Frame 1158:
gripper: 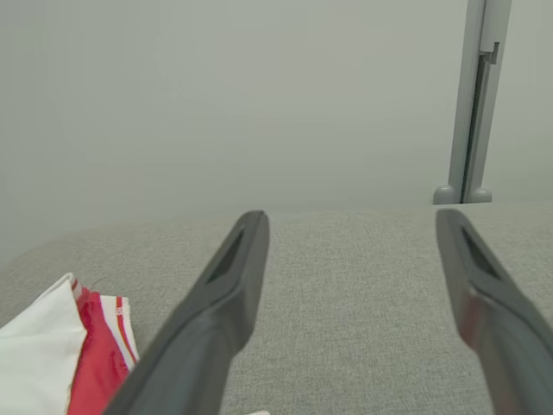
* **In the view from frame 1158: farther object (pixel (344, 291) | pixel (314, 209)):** pixel (314, 209)
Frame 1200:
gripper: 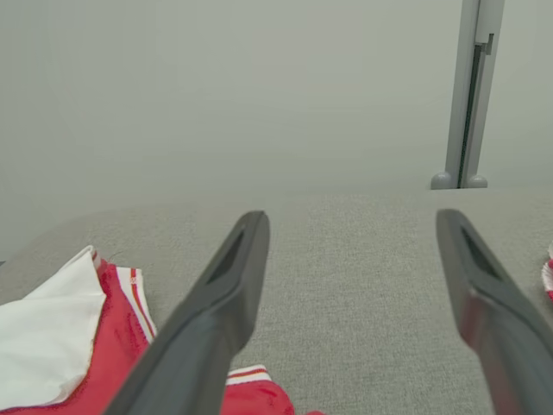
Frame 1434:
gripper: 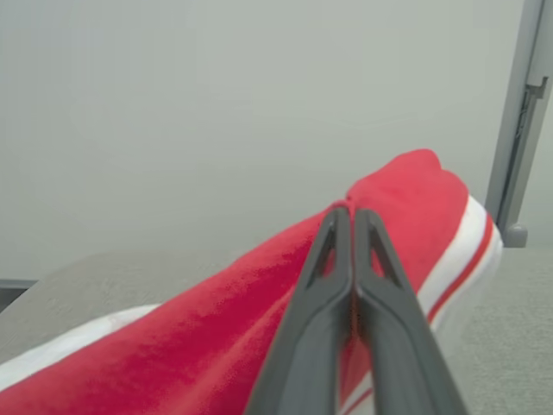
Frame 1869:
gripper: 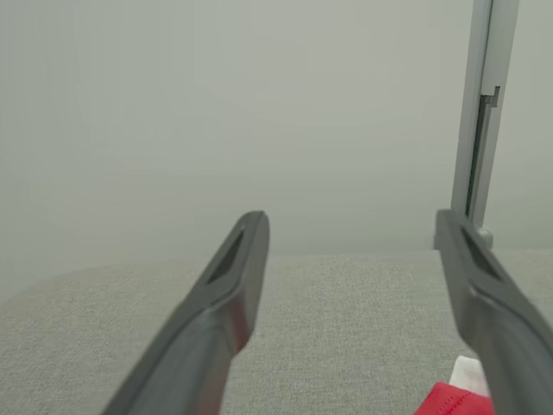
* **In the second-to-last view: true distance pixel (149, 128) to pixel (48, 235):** 31.2 cm
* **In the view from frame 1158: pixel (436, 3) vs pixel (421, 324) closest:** pixel (421, 324)
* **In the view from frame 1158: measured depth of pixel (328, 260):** 36.8 cm
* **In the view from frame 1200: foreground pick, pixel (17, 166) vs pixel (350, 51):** pixel (350, 51)
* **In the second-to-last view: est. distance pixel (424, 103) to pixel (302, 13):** 23.5 cm
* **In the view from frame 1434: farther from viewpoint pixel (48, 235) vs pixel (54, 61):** pixel (48, 235)
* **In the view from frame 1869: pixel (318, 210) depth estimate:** 77.7 cm
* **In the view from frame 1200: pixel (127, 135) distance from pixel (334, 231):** 54.1 cm
